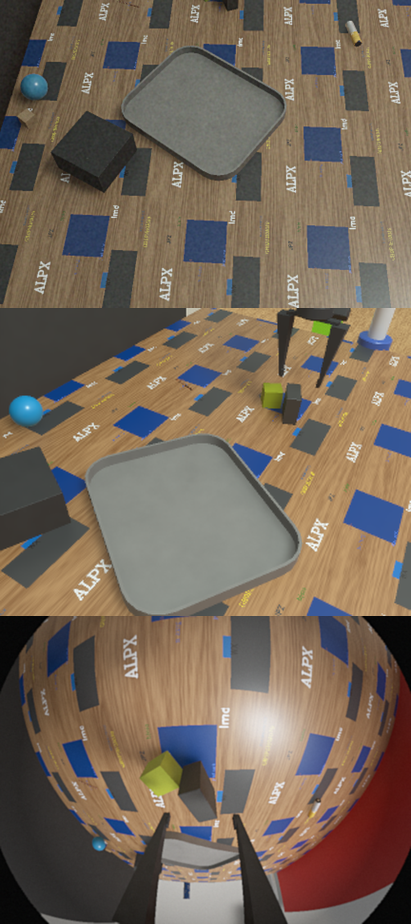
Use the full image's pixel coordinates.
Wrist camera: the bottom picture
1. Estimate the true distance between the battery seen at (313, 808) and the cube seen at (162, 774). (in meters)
roughly 0.350 meters
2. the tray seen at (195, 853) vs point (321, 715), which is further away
the tray seen at (195, 853)
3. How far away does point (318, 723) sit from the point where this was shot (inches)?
roughly 6.0 inches
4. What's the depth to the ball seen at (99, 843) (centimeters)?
roughly 34.2 centimeters
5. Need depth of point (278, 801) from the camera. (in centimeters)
roughly 24.8 centimeters
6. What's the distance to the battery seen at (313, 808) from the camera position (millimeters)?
roughly 256 millimeters
